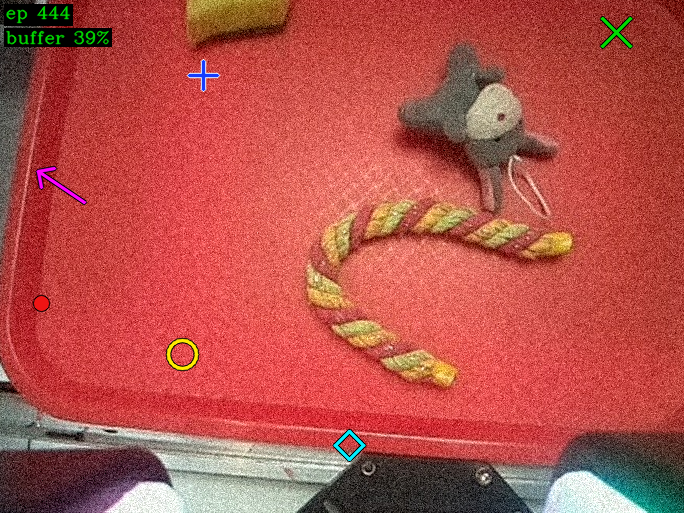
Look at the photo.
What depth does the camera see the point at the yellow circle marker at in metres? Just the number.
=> 0.297
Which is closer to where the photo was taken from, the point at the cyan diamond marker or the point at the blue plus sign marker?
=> point at the cyan diamond marker
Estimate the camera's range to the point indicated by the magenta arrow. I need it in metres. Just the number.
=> 0.310
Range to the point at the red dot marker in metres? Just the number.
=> 0.306
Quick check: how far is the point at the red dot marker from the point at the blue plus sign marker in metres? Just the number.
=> 0.171
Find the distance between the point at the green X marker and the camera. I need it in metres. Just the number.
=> 0.313
